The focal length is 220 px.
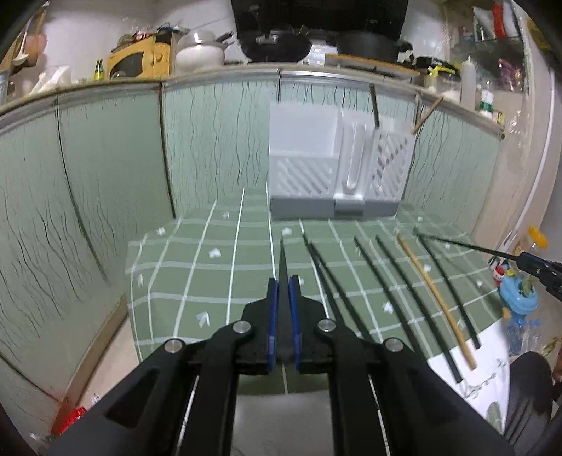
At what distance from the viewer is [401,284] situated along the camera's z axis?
23.4cm

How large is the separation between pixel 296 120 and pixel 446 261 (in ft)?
1.061

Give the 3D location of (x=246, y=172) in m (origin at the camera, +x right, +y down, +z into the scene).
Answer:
(-0.120, -0.196, 0.745)

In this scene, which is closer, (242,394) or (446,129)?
(242,394)

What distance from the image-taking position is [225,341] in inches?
2.73

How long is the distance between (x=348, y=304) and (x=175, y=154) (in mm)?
800

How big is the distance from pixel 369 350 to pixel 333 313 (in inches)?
5.59

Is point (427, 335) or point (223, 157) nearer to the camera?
point (427, 335)

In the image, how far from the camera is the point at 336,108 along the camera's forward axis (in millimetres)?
277

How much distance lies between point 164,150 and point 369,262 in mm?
824

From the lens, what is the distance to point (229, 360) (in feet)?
0.197

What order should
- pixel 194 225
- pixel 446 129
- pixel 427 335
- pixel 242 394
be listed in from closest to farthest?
pixel 242 394, pixel 427 335, pixel 194 225, pixel 446 129

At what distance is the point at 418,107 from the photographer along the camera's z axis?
512 millimetres

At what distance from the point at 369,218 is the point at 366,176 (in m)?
0.080

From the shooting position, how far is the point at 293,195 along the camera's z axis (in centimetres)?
33.0

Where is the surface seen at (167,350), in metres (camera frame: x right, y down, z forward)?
(-0.040, 0.043, 0.061)

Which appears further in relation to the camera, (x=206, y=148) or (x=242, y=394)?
(x=206, y=148)

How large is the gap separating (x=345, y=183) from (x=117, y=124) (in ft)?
2.179

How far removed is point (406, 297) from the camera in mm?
216

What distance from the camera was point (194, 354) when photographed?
2.62 inches

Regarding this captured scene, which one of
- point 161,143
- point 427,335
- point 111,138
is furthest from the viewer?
point 161,143

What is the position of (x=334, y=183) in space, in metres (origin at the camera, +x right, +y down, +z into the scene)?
(0.083, -0.069, 0.326)

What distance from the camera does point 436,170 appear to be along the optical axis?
1.962 feet
